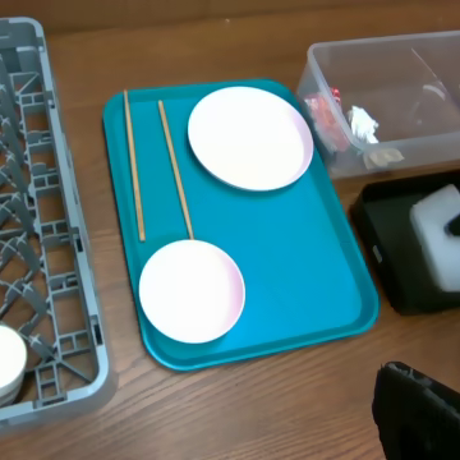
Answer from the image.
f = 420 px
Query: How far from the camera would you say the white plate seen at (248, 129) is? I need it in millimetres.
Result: ~628 millimetres.
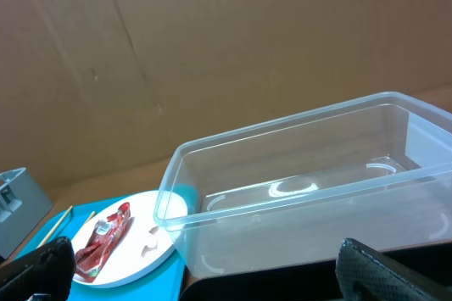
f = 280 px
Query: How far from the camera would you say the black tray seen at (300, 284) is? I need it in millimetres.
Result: ~248 millimetres.
